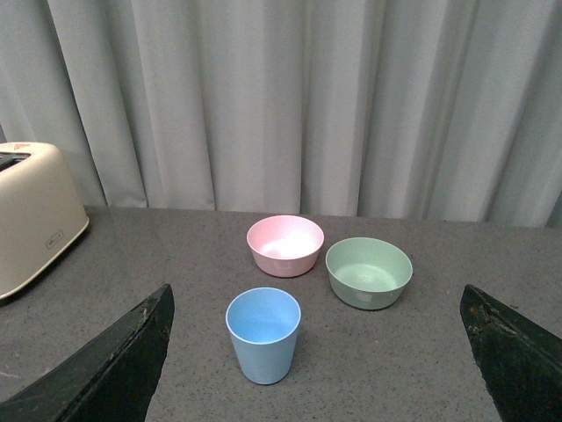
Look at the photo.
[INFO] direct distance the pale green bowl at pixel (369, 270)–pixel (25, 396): 515 millimeters
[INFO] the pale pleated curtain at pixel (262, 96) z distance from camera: 567 millimeters
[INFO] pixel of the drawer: Not found
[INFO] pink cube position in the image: Not in view
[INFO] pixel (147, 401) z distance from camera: 85 millimeters
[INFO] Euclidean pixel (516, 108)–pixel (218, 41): 498 millimeters
